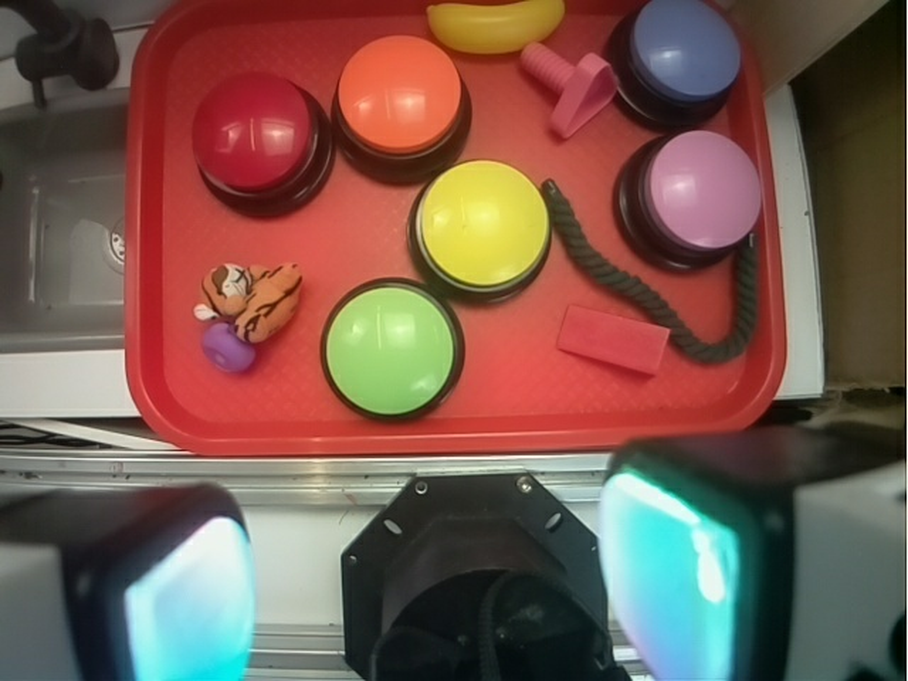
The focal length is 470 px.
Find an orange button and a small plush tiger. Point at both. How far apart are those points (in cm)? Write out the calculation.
Orange button: pixel (400, 95), depth ≈ 25.6 cm
Small plush tiger: pixel (257, 294), depth ≈ 26.5 cm
Offset in the image plane ≈ 13.7 cm
Depth offset = 26.5 − 25.6 = 0.9 cm
Total distance = √(offset in the image plane² + depth offset²) = √(13.7² + 0.9²) = 13.7 cm
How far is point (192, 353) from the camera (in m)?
0.288
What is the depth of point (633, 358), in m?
0.286
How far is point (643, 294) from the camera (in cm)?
28.7
